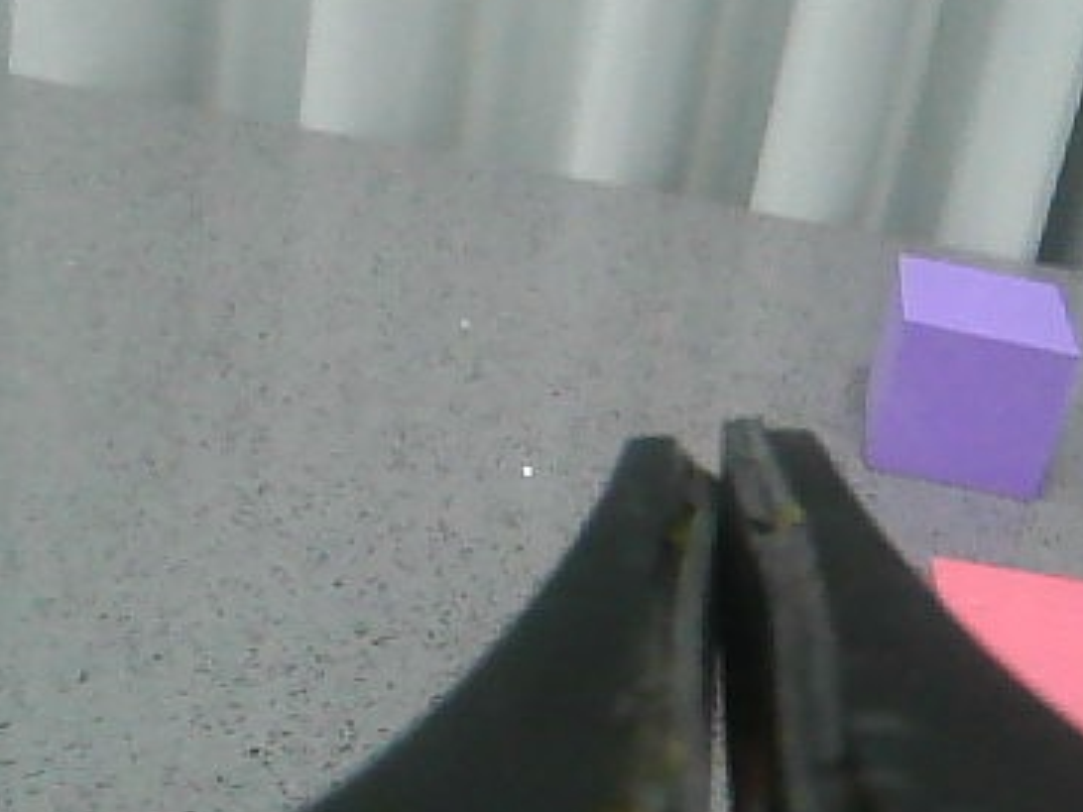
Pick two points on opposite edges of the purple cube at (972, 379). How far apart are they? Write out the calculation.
Physical span: about 8.0 cm
Endpoints: (951, 484), (995, 271)
Span in pixels = sqrt((995 - 951)^2 + (484 - 271)^2) = 217 px
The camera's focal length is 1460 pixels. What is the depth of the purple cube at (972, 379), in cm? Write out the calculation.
Depth = focal length * physical span / span in pixels = 1460 * 8.0 / 217 = 53.8 cm
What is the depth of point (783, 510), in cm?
10.3
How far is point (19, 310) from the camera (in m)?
0.512
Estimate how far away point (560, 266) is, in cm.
62.6
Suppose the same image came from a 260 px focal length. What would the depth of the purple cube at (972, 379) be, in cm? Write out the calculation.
Depth = focal length * physical span / span in pixels = 260 * 8.0 / 217 = 9.6 cm
